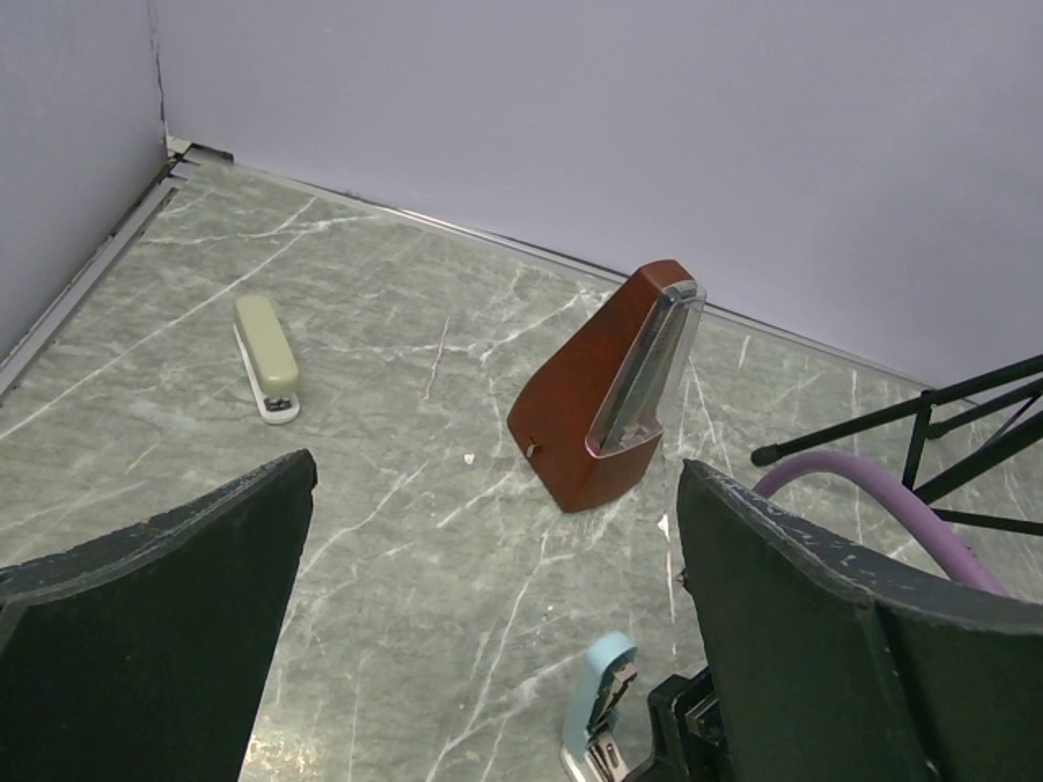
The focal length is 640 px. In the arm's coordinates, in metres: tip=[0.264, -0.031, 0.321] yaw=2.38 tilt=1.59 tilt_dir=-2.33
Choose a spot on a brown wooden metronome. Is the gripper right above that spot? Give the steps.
Brown wooden metronome: pixel (584, 427)
Spot straight below the gripper: (335, 751)
Error right in the image ~ 0.132 m
Error up in the image ~ 0.212 m
Image right, in the arm's axes = (cos(yaw), sin(yaw)) = (cos(2.38), sin(2.38)) = (-0.724, 0.690)
Image up, in the arm's axes = (-sin(yaw), cos(yaw)) = (-0.690, -0.724)
Move = error right * image right + error up * image up = 0.132 * (-0.724, 0.690) + 0.212 * (-0.690, -0.724) = (-0.242, -0.062) m
Goal = tip + move = (0.264, -0.031) + (-0.242, -0.062) = (0.022, -0.093) m
Distance to move = sqrt((-0.242)**2 + (-0.062)**2) = 0.250 m
Lined up (within 0.02 m)? 0.250 >= 0.02, so no
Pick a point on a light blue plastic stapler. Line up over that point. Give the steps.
Light blue plastic stapler: pixel (592, 758)
Spot straight below the gripper: (335, 751)
Error right in the image ~ 0.153 m
Error up in the image ~ 0.002 m
Image right, in the arm's axes = (cos(yaw), sin(yaw)) = (cos(2.38), sin(2.38)) = (-0.724, 0.690)
Image up, in the arm's axes = (-sin(yaw), cos(yaw)) = (-0.690, -0.724)
Move = error right * image right + error up * image up = 0.153 * (-0.724, 0.690) + 0.002 * (-0.690, -0.724) = (-0.112, 0.104) m
Goal = tip + move = (0.264, -0.031) + (-0.112, 0.104) = (0.152, 0.073) m
Distance to move = sqrt((-0.112)**2 + 0.104**2) = 0.153 m
Lined up before the move (within 0.02 m)? 0.153 >= 0.02, so no
